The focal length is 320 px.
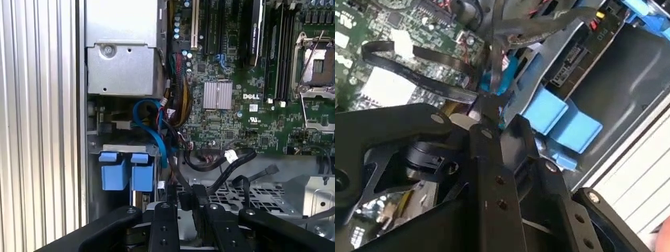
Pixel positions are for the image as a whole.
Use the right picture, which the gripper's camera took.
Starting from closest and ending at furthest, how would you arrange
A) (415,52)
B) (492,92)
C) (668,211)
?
(415,52) < (492,92) < (668,211)

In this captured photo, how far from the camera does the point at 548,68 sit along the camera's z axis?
0.684 ft

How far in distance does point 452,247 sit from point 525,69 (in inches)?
7.57

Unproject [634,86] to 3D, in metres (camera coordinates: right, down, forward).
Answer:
(0.098, -0.030, 0.241)

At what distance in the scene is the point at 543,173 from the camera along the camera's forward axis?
11.6 cm

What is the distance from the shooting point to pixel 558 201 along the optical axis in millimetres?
96

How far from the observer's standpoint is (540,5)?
0.291m

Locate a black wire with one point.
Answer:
[496,65]

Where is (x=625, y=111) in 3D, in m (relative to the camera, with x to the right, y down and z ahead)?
(0.089, -0.010, 0.234)

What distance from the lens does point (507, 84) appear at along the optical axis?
0.250 meters

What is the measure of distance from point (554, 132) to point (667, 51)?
0.096 metres

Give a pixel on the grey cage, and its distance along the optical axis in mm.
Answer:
(533, 79), 220 mm

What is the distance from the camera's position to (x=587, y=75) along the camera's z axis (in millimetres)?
289

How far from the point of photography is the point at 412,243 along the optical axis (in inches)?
2.65

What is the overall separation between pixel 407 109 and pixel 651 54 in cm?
20.2

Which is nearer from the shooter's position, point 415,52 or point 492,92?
point 415,52

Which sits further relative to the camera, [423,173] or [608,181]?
[608,181]

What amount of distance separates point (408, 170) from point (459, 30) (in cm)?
23.3

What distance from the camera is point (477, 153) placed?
10.3 centimetres
